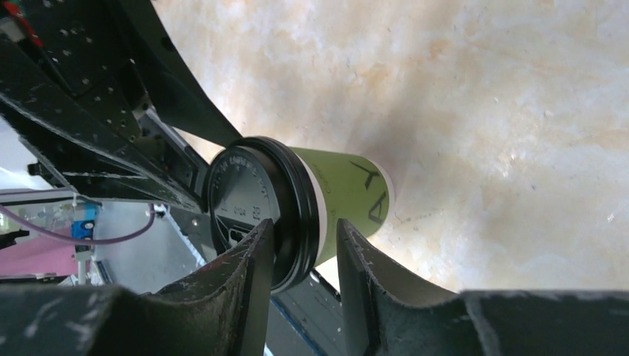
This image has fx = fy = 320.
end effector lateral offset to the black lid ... 23 millimetres to the left.
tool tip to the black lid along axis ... 19 millimetres.
